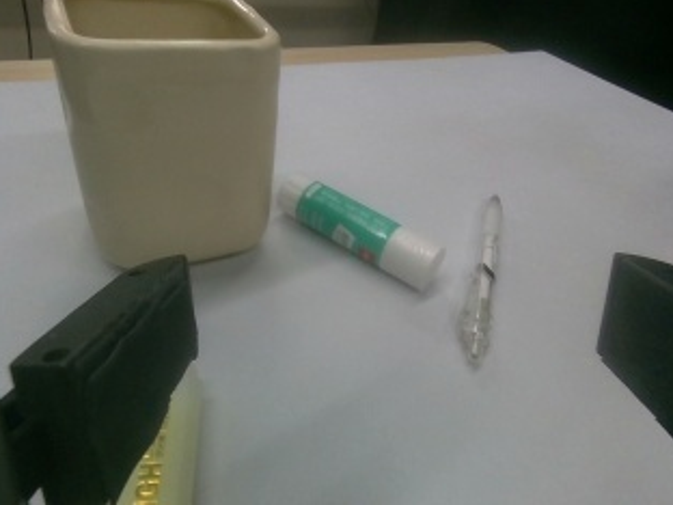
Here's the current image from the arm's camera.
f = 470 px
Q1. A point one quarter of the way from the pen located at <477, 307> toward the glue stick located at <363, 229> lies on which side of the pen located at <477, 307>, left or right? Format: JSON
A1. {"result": "left"}

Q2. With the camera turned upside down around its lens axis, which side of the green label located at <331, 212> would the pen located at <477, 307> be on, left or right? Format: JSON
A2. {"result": "left"}

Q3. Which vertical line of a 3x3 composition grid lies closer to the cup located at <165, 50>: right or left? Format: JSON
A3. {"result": "left"}

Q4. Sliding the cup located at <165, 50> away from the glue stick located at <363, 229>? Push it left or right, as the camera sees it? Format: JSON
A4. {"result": "left"}

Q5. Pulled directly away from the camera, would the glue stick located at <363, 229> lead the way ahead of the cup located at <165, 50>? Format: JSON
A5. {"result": "yes"}

